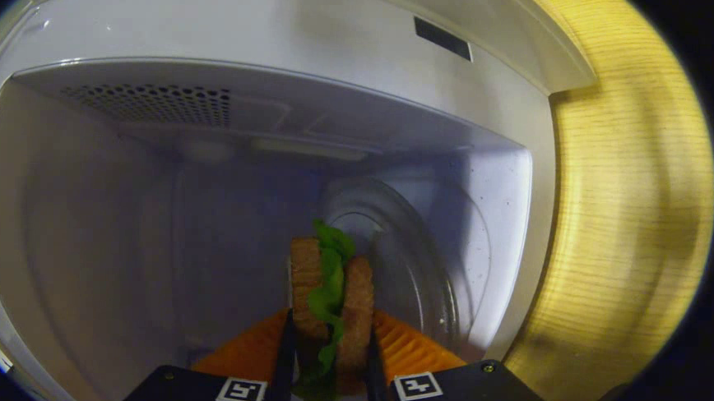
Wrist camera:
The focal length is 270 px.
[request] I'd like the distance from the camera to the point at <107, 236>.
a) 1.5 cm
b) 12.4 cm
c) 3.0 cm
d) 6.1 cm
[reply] b)
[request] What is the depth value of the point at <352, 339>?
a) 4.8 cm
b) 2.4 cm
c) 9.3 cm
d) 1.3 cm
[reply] c)
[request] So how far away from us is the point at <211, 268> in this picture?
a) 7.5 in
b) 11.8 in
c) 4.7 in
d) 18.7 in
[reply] b)
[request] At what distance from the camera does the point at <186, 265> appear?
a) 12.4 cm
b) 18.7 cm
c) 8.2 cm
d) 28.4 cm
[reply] d)
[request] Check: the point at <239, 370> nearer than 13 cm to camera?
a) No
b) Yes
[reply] b)
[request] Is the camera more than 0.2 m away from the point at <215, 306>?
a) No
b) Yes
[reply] b)
